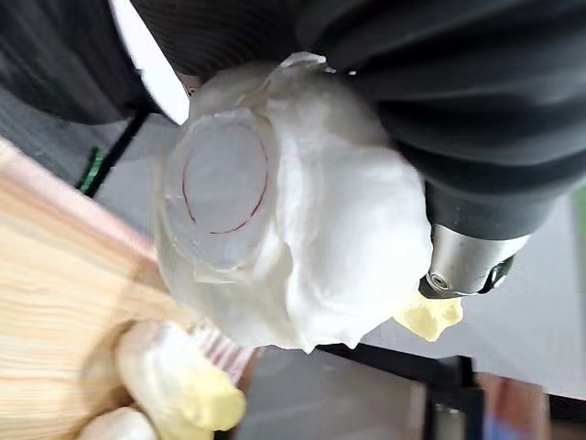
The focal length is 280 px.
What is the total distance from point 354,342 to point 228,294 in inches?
1.64

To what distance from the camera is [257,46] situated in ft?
0.33

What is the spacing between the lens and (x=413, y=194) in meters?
0.07

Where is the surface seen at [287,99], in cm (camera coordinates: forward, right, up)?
(7.2, -0.4, 3.4)

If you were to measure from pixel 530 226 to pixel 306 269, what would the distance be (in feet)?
0.18

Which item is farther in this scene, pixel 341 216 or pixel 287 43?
pixel 287 43

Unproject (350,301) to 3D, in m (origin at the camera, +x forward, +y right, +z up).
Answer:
(0.071, 0.013, -0.019)

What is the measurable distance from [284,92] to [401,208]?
4.4cm

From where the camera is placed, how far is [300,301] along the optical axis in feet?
0.23

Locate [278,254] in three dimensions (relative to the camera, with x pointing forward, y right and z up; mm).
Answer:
(68, -6, -7)

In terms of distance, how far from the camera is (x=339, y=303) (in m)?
0.07

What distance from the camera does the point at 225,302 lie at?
0.243 feet

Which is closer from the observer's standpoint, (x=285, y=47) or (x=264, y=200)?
(x=264, y=200)

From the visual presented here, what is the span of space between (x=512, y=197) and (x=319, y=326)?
0.183ft

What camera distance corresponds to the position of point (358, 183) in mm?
64

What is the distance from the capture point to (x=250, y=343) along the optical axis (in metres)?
0.08

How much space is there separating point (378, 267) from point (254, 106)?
2.06 inches

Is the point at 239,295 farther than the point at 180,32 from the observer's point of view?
No

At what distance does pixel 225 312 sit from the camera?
7.5cm

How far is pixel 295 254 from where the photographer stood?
0.223ft
